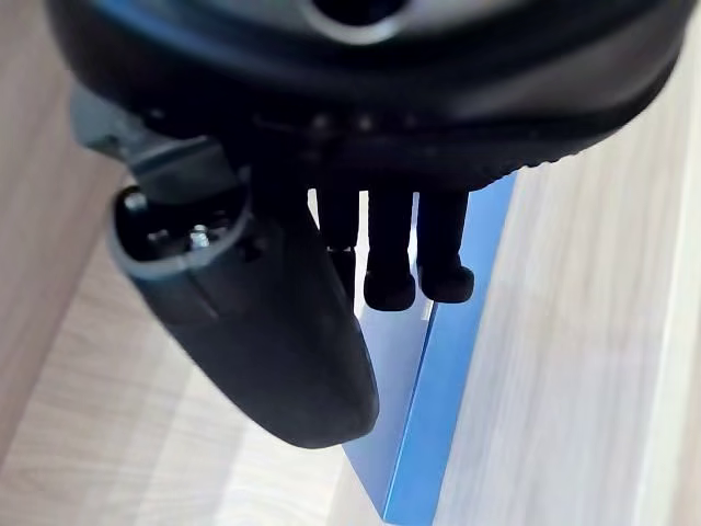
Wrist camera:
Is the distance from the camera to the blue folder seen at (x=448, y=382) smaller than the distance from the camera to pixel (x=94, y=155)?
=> yes
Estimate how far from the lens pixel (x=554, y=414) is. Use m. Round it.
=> 0.17
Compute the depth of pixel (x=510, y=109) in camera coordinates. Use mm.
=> 48
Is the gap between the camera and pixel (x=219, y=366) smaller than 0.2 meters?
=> yes
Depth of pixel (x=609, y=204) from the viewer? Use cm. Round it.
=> 18
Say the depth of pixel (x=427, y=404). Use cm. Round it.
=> 23
